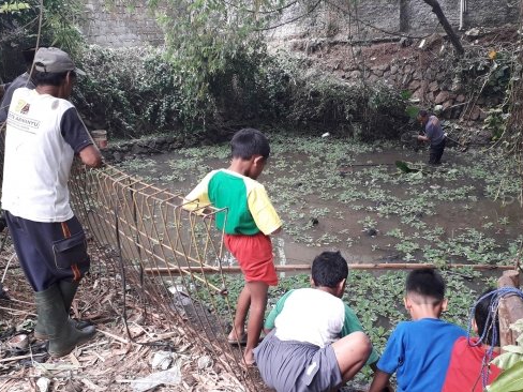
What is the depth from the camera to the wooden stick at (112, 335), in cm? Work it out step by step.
Edge pixels: (96, 329), (128, 342)
Physical size across the line of sight ≈ 18.7 cm
Size in pixels = √((128 − 96)² + (342 − 329)²) = 35 px
Focal length ≈ 490 px
Distance from the camera = focal length × physical size ÷ size in pixels = 490 × 18.7 ÷ 35 = 261.8 cm
